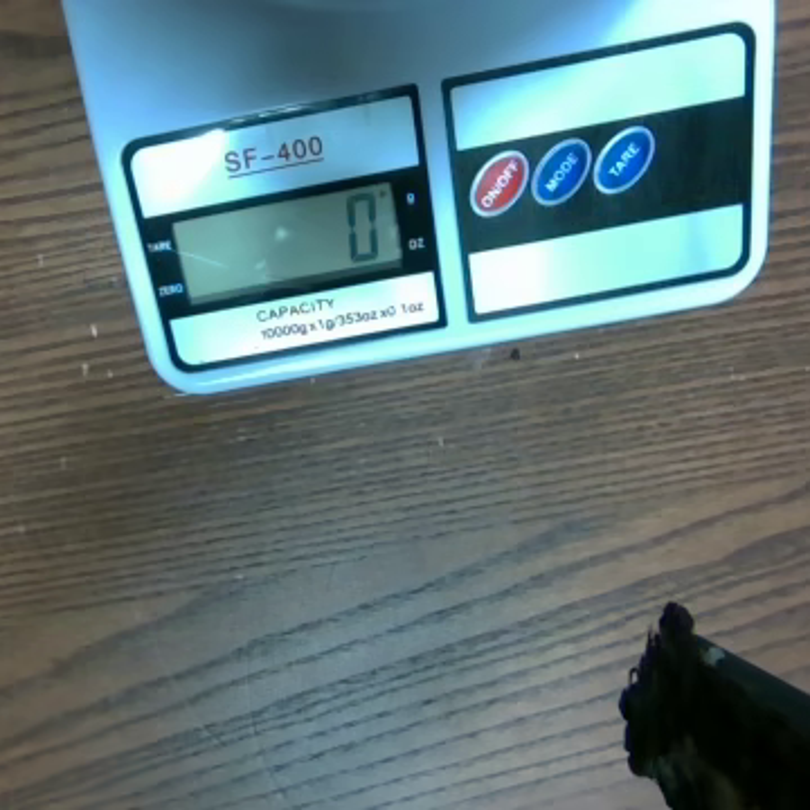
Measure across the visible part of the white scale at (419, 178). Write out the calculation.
Physical span ≈ 15.3 cm
Edge pixels: (109, 196), (768, 196)
Span in pixels = 768 - 109 = 659 px
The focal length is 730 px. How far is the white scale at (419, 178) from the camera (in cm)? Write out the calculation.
Depth = focal length * physical span / span in pixels = 730 * 15.3 / 659 = 16.9 cm
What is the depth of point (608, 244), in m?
0.173
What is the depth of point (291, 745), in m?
0.221
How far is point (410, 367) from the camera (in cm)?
19.7
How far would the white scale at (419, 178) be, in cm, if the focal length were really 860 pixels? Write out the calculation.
Depth = focal length * physical span / span in pixels = 860 * 15.3 / 659 = 20.0 cm
